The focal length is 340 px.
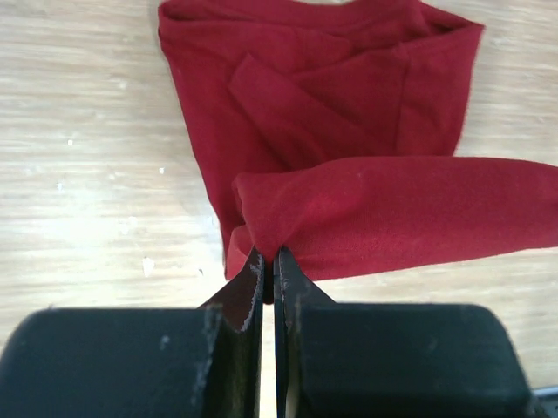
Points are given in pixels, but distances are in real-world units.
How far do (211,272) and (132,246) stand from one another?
0.244ft

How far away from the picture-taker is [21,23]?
0.240 m

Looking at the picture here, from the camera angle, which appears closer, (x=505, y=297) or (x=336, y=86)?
(x=336, y=86)

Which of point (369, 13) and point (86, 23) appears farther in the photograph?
point (369, 13)

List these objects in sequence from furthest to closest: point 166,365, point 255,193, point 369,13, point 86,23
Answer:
point 369,13 → point 86,23 → point 255,193 → point 166,365

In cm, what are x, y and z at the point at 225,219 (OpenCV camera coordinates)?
(-4.8, 0.8, 30.5)

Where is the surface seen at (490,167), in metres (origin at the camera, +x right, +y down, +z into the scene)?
(0.110, -0.023, 0.178)

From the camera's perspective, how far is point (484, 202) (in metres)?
0.166

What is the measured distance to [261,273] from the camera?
0.354ft

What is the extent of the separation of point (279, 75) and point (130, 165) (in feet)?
0.473

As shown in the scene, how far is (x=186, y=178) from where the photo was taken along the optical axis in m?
0.295

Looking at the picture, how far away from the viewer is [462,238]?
165mm

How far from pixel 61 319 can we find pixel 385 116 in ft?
1.035

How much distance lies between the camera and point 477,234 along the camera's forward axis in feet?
0.544

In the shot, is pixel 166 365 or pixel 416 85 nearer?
pixel 166 365

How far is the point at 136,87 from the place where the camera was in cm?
26.6

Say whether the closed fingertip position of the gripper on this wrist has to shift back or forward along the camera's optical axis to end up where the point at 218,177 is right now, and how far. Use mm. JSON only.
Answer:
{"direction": "forward", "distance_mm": 144}

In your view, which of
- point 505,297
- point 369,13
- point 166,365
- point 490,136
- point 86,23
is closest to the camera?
point 166,365

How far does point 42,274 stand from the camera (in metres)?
0.295

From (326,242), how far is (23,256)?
275 mm

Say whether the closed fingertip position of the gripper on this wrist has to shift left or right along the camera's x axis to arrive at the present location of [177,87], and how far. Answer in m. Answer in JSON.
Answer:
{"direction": "left", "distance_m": 0.077}

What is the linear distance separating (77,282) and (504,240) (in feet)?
1.070

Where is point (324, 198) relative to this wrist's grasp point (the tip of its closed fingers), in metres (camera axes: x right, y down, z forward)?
(0.024, -0.024, 0.007)

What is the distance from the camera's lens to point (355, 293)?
0.368 meters

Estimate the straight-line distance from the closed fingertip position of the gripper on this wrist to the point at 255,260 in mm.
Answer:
29

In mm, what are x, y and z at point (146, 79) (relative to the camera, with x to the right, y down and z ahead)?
(-104, -103, 266)
